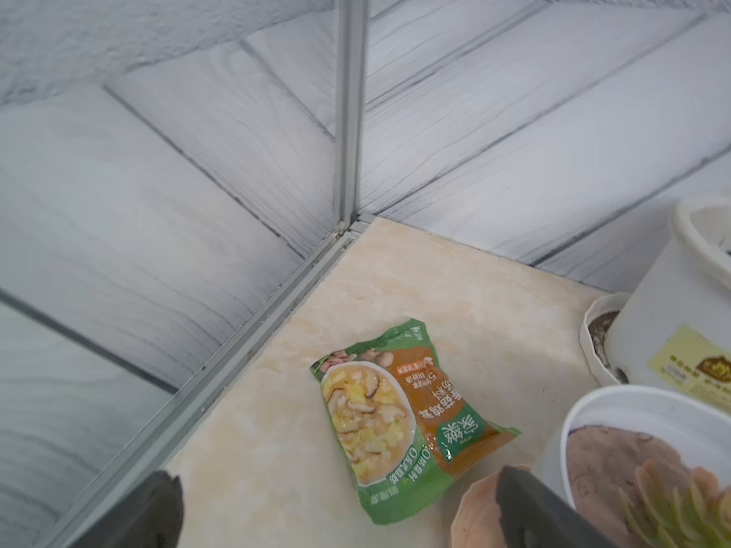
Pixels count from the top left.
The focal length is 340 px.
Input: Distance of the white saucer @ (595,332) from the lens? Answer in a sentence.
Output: Looking through the camera, the white saucer @ (595,332) is about 394 millimeters away.
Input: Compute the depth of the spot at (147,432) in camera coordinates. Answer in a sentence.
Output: Relative to the camera, the spot at (147,432) sits at a depth of 275 millimeters.
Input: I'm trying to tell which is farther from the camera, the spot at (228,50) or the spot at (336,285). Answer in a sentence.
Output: Between the spot at (228,50) and the spot at (336,285), the more distant from the lens is the spot at (336,285).
